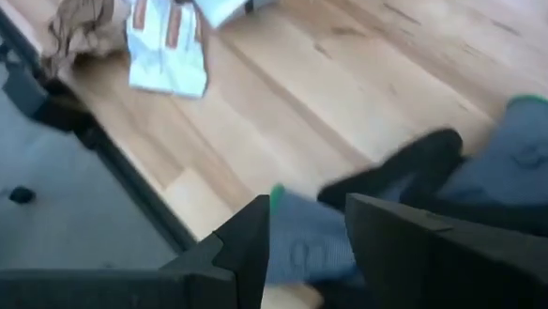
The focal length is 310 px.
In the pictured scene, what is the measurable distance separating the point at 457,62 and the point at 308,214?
176mm

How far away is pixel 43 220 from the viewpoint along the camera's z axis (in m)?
1.129

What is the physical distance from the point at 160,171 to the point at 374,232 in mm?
226

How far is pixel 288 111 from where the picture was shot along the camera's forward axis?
258mm

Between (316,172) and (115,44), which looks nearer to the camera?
(316,172)

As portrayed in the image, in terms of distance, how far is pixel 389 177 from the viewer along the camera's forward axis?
210mm

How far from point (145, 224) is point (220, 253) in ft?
0.709

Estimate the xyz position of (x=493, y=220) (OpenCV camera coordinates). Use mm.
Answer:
(143, 43, 193)

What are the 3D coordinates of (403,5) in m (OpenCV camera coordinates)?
(0.114, -0.132, 0.263)

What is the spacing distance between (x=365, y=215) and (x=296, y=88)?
19.2 centimetres

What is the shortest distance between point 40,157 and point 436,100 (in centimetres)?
142.1

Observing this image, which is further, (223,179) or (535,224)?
(223,179)

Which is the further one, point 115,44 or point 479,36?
point 115,44

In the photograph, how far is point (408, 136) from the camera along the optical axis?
236mm

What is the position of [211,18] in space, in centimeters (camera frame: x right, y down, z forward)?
(-5.9, -12.8, 28.5)

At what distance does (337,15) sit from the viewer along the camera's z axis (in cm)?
27.1

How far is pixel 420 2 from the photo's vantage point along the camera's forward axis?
260 millimetres

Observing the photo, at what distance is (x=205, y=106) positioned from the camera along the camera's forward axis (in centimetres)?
27.3

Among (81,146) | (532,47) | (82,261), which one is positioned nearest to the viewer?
(532,47)

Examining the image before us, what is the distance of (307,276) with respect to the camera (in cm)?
18.7

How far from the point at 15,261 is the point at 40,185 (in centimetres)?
28.0

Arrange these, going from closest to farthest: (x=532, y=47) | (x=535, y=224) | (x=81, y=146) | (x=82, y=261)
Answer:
(x=535, y=224) < (x=532, y=47) < (x=81, y=146) < (x=82, y=261)

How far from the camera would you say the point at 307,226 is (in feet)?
0.659
